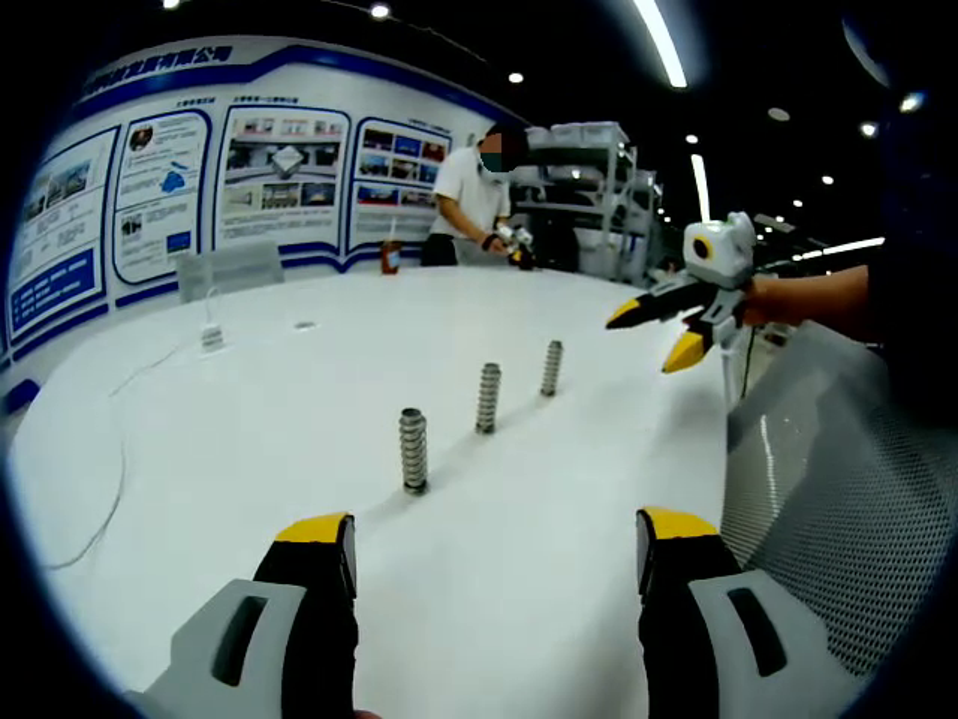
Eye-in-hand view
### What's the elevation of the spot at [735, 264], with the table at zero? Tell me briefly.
The spot at [735, 264] is 17.7 centimeters above the table.

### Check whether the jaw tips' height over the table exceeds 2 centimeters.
yes

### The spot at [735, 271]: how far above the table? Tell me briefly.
Relative to the table, the height of the spot at [735, 271] is 17.0 centimeters.

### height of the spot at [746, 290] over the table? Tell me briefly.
Relative to the table, the height of the spot at [746, 290] is 15.5 centimeters.

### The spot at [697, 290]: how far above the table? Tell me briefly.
Measured up from the table, the spot at [697, 290] is at 13.8 centimeters.

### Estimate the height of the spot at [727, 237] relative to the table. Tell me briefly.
Relative to the table, the height of the spot at [727, 237] is 20.2 centimeters.

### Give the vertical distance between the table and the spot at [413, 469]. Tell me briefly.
Relative to the table, the height of the spot at [413, 469] is 2.0 centimeters.

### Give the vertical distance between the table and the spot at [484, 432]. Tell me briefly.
Measured up from the table, the spot at [484, 432] is at 0.0 centimeters.

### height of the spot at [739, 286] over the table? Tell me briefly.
Measured up from the table, the spot at [739, 286] is at 15.6 centimeters.

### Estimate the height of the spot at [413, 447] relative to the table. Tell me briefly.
Relative to the table, the height of the spot at [413, 447] is 3.8 centimeters.

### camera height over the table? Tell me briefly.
The camera is 15.3 centimeters above the table.

